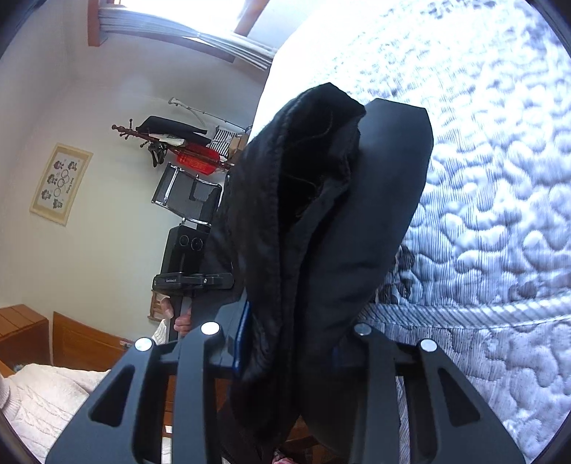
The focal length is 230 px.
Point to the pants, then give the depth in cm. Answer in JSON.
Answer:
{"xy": [314, 249], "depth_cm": 10.0}

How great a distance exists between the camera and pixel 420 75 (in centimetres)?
20.5

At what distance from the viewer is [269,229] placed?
0.289ft

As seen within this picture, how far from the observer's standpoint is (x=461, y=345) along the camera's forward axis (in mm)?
111

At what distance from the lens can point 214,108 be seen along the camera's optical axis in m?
2.50

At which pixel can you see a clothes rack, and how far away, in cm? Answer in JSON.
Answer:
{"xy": [183, 146], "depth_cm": 210.4}

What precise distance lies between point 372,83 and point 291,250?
37.0 cm

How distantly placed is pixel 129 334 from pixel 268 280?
2699 mm

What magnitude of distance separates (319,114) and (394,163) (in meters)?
0.04

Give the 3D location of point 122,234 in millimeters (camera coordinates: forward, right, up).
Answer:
(1962, -1763, -22)

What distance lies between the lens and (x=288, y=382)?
0.279 ft

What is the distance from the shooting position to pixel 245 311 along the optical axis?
0.314 ft

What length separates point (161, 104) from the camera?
221.9 centimetres

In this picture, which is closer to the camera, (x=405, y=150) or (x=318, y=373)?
(x=318, y=373)

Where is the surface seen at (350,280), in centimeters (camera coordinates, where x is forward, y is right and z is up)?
(9.2, 2.8, -2.1)

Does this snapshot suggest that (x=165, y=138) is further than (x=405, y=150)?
Yes

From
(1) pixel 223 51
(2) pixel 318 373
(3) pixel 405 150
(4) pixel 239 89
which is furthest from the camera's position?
(4) pixel 239 89

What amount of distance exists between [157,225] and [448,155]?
2555 mm

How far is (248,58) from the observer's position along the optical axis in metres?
1.66

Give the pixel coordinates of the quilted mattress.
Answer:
(486, 212)
